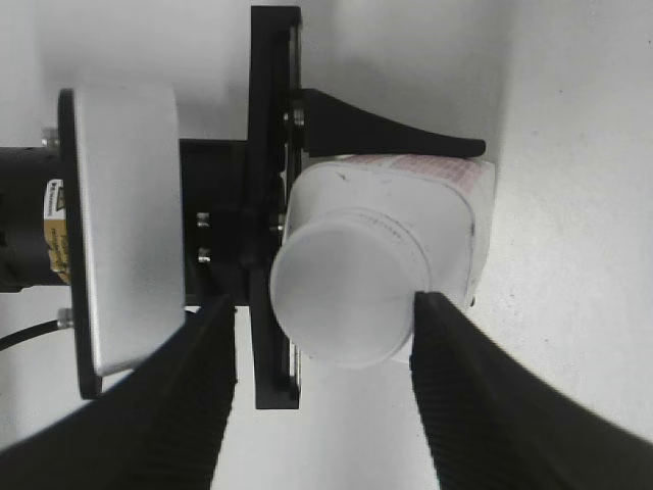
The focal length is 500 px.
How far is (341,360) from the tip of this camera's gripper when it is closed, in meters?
0.016

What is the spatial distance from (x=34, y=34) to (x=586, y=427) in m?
0.322

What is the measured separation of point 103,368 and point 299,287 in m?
0.052

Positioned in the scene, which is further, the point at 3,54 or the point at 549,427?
the point at 3,54

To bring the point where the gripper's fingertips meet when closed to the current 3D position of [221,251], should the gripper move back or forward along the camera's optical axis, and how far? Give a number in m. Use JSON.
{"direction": "forward", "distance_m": 0.057}

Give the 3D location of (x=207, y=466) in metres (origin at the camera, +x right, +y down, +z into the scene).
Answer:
(-0.024, 0.047, 0.099)

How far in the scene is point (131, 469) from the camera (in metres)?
0.060

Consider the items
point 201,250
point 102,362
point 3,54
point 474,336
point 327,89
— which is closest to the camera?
point 474,336

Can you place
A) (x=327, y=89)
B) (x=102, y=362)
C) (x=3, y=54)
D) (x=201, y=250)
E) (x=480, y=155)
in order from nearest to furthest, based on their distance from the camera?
(x=102, y=362) < (x=201, y=250) < (x=480, y=155) < (x=327, y=89) < (x=3, y=54)

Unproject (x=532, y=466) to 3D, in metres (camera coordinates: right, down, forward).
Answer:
(0.024, 0.028, 0.059)

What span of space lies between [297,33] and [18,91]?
199 millimetres

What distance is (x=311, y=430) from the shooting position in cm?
30.9

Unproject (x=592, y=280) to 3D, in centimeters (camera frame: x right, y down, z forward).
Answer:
(11.7, 2.4, 22.3)

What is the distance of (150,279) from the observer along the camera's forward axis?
123mm

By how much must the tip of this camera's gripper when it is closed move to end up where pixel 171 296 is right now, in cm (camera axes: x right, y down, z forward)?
(-3.8, -0.8, 0.5)

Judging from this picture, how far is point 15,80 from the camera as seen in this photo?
0.976 feet

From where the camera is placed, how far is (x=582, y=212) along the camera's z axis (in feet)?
0.708

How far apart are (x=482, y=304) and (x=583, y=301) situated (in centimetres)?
4.3

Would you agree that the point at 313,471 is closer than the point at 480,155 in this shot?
No

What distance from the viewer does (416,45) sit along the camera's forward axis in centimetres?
21.8

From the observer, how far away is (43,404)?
0.402m

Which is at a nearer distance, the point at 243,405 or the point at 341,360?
the point at 341,360

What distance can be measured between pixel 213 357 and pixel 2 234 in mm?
128

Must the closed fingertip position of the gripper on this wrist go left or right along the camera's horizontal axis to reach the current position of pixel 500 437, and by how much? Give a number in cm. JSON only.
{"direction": "right", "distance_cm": 2.4}

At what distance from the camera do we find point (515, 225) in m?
0.227

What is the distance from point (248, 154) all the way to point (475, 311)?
13.6 cm

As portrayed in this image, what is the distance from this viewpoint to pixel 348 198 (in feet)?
0.492
